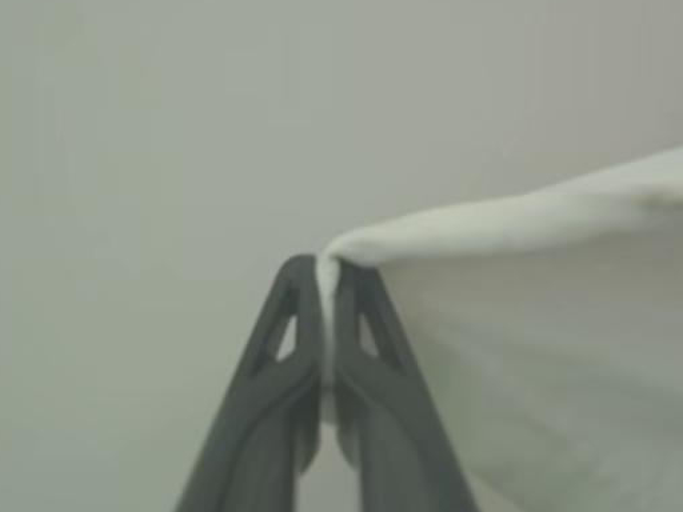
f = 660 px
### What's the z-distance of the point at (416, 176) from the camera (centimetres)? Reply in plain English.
Looking through the camera, the point at (416, 176) is about 34.0 cm away.

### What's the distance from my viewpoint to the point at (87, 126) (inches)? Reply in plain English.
The point at (87, 126) has a depth from the camera of 13.5 in.

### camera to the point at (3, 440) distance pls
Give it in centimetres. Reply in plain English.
The camera is separated from the point at (3, 440) by 38.8 cm.

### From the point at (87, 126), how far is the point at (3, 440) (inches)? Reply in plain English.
The distance separating the point at (87, 126) and the point at (3, 440) is roughly 7.6 in.

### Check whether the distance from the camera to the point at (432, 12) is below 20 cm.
No

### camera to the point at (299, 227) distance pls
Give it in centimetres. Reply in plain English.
From the viewpoint of this photo, the point at (299, 227) is 34.9 cm away.

